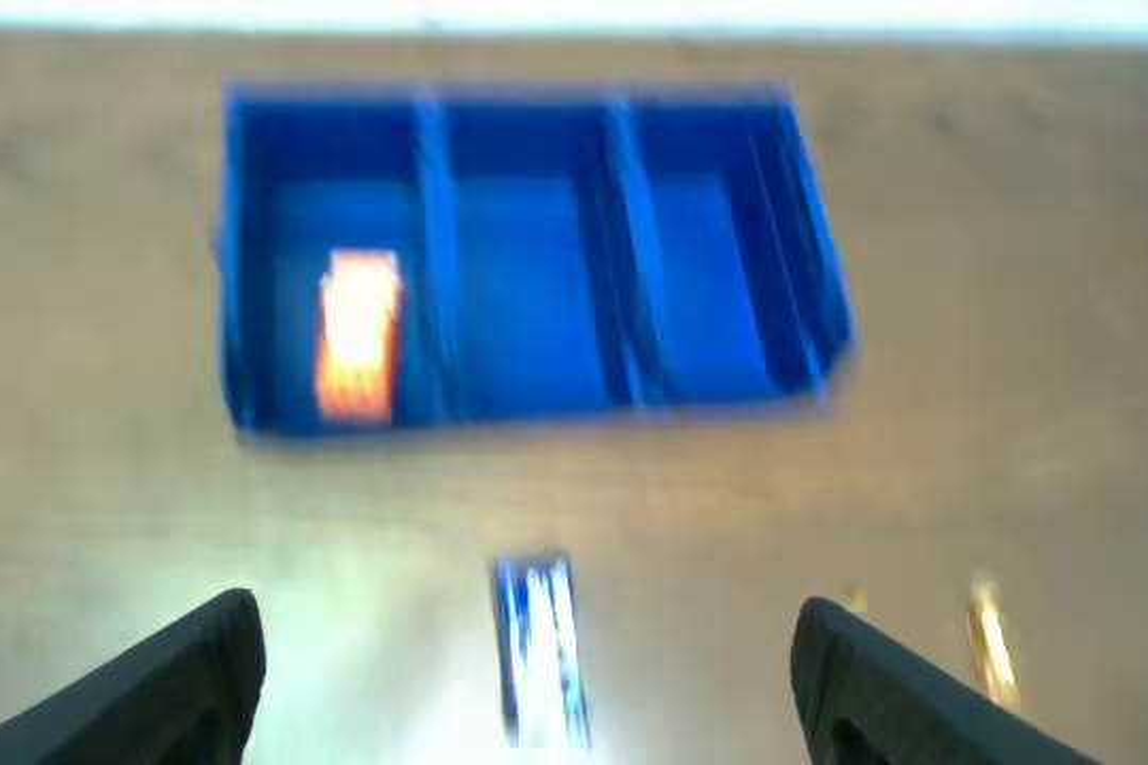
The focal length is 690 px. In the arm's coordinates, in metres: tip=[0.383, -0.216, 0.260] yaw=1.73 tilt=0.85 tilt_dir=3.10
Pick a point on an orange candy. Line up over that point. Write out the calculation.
Orange candy: at (360, 360)
Where the gripper would land: (422, 639)
Offset right in the picture: about -0.043 m
Offset up in the picture: about 0.127 m
Picture right, in the arm's axes = (cos(yaw), sin(yaw)) = (cos(1.73), sin(1.73)) = (-0.159, 0.987)
Picture up, in the arm's axes = (-sin(yaw), cos(yaw)) = (-0.987, -0.159)
Move = offset right * picture right + offset up * picture up = -0.043 * (-0.159, 0.987) + 0.127 * (-0.987, -0.159) = (-0.119, -0.063) m
Goal = tip + move = (0.383, -0.216) + (-0.119, -0.063) = (0.264, -0.279) m
Length of the move = sqrt((-0.119)^2 + (-0.063)^2) = 0.135 m
Lined up before moving (within 0.02 m)? 0.135 >= 0.02, so no
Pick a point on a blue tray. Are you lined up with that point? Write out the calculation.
Blue tray: at (528, 404)
Where the gripper would land: (422, 639)
Offset right in the picture: about 0.048 m
Offset up in the picture: about 0.125 m
Picture right, in the arm's axes = (cos(yaw), sin(yaw)) = (cos(1.73), sin(1.73)) = (-0.159, 0.987)
Picture up, in the arm's axes = (-sin(yaw), cos(yaw)) = (-0.987, -0.159)
Move = offset right * picture right + offset up * picture up = 0.048 * (-0.159, 0.987) + 0.125 * (-0.987, -0.159) = (-0.131, 0.028) m
Goal = tip + move = (0.383, -0.216) + (-0.131, 0.028) = (0.252, -0.188) m
Length of the move = sqrt((-0.131)^2 + 0.028^2) = 0.134 m
Lined up (within 0.02 m)? 0.134 >= 0.02, so no
